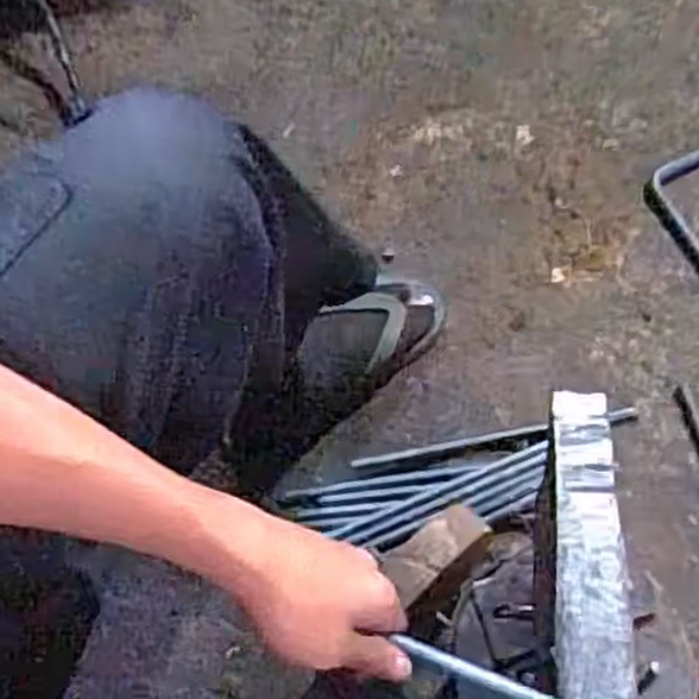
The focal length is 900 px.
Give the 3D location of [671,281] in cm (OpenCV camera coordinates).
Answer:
(35.6, -6.8, 101.0)

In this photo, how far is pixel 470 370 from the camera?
38.32 inches

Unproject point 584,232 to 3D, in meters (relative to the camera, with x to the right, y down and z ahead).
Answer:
(0.267, -0.124, 1.047)

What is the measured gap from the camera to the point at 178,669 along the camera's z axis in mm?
836

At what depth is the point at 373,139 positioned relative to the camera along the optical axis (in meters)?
1.092

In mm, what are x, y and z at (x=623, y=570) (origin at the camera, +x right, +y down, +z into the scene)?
(167, 135, 527)

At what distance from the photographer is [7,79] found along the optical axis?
44.35 inches

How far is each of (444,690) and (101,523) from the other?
1.668ft

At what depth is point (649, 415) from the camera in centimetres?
95.0

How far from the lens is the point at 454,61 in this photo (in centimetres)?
113.7

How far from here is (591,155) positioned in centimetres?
109.4

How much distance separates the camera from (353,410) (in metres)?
0.921

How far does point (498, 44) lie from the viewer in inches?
45.39

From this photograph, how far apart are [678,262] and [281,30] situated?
1.755 ft
